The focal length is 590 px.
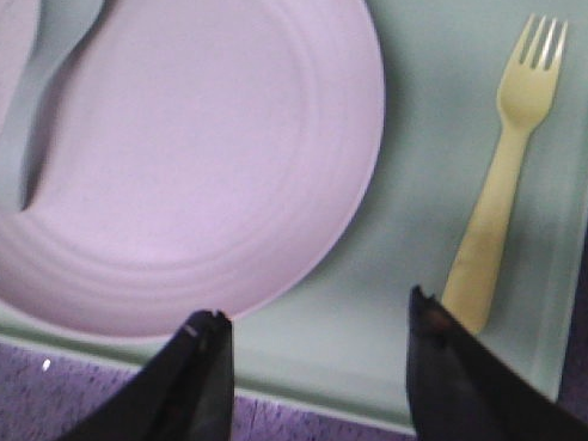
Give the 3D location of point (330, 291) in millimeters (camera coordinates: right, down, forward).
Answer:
(18, 34, 285)

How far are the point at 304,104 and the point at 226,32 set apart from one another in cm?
5.3

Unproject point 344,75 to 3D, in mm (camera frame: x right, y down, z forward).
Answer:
(25, -71, 287)

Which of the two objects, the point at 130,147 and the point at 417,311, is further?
the point at 130,147

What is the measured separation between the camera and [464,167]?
0.28 metres

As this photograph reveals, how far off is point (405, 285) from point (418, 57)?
111 millimetres

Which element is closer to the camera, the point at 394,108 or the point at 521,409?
the point at 521,409

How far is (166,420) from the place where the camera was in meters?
0.08

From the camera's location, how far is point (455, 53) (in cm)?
28.6

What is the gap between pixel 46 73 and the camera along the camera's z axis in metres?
0.29

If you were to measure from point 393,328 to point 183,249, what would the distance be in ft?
0.35

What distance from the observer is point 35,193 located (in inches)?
11.45

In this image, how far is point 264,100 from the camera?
28.9cm

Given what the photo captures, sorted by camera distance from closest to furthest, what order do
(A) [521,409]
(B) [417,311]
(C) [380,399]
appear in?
(A) [521,409] → (B) [417,311] → (C) [380,399]

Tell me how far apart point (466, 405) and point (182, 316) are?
0.662 ft

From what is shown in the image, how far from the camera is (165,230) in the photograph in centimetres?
28.9

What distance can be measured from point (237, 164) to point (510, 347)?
0.16 m

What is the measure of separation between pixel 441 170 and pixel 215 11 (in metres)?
0.14

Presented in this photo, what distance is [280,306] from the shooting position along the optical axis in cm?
28.6

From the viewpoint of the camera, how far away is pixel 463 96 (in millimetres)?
285

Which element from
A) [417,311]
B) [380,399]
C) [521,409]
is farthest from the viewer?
[380,399]

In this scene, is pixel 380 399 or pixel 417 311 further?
pixel 380 399

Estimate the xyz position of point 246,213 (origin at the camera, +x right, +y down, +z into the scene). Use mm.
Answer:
(-23, -4, 288)
